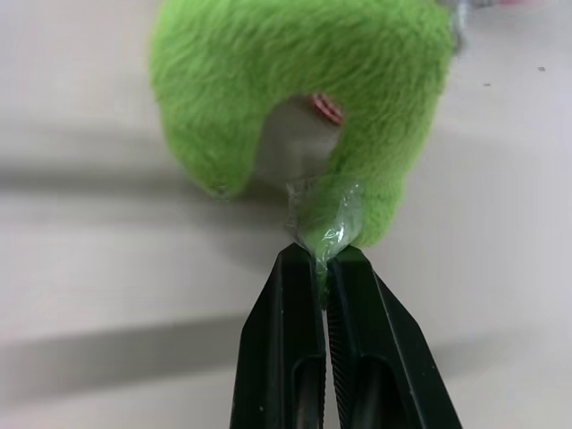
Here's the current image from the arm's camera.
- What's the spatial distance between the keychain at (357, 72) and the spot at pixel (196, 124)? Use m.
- 0.032 meters.
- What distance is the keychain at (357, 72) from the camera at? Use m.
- 0.063 meters.
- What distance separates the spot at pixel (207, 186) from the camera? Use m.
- 0.091 meters.
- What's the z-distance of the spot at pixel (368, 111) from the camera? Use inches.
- 2.8 inches.
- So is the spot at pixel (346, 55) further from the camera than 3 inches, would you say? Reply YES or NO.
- NO.
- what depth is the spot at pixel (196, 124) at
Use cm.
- 6.9 centimeters.
